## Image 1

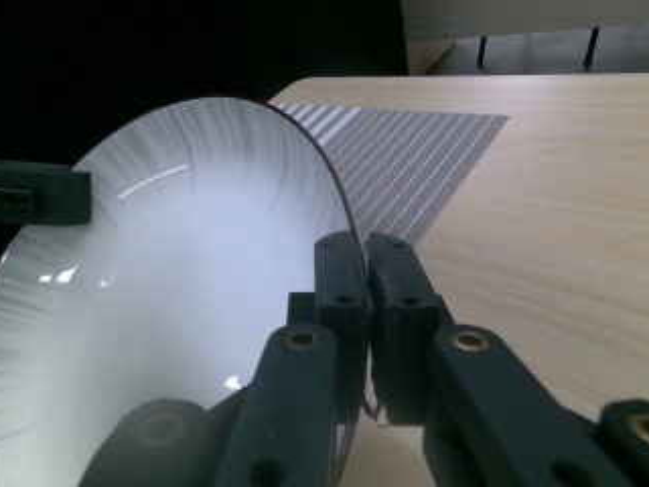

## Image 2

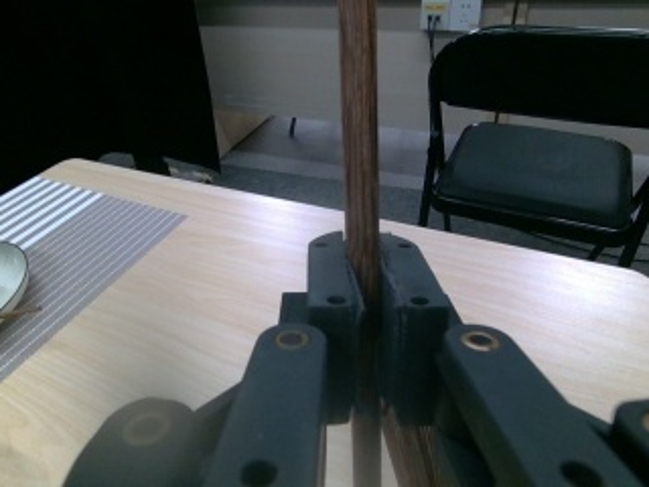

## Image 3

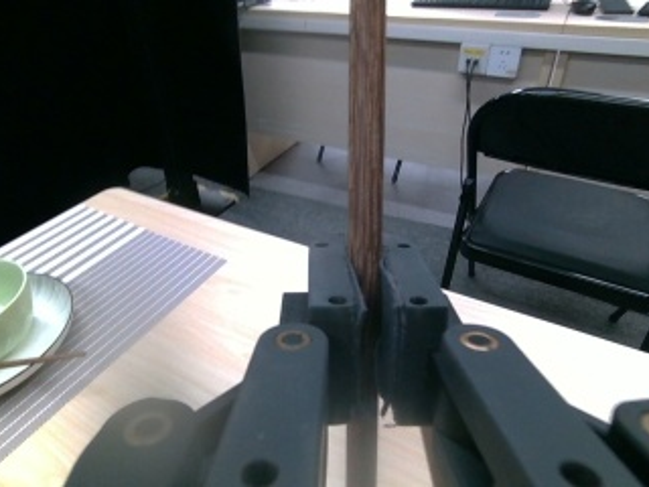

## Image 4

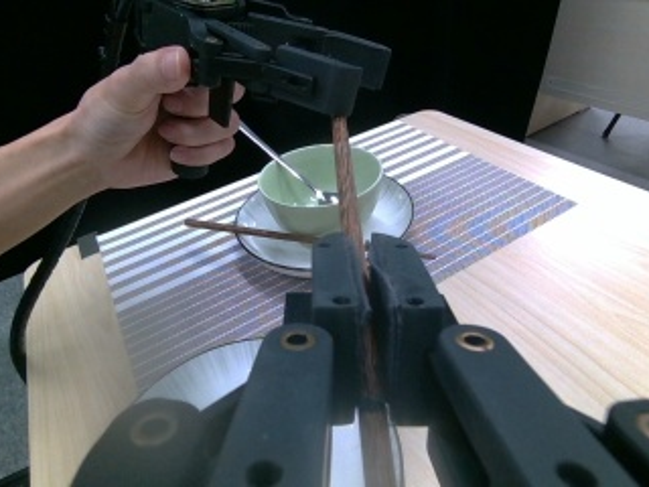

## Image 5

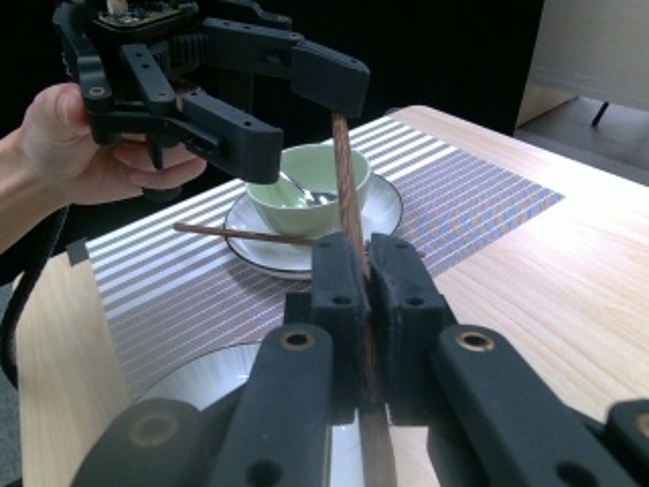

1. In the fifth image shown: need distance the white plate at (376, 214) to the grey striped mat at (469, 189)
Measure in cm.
about 11.7 centimeters
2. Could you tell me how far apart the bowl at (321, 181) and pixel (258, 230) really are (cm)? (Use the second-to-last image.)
about 9.7 centimeters
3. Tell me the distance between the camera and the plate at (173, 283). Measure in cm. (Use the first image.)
about 18.2 centimeters
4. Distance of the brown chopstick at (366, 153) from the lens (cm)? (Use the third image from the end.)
about 9.0 centimeters
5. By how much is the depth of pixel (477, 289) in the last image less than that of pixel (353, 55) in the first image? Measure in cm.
101.8 centimeters
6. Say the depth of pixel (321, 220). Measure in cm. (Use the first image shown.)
about 14.6 centimeters
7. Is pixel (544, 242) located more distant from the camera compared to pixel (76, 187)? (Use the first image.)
yes
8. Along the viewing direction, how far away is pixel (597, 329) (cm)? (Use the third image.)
about 125.5 centimeters
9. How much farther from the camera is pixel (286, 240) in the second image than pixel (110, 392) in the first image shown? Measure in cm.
31.8 centimeters
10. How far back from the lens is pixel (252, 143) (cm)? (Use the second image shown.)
about 216.5 centimeters
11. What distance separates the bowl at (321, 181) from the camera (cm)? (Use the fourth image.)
about 47.8 centimeters
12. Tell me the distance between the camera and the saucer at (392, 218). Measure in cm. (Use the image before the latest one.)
about 45.4 centimeters
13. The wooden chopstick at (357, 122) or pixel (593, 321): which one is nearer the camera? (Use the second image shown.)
the wooden chopstick at (357, 122)
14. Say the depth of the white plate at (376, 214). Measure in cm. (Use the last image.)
about 45.9 centimeters
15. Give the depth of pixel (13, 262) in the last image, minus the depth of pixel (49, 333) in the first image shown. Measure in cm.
110.8 centimeters
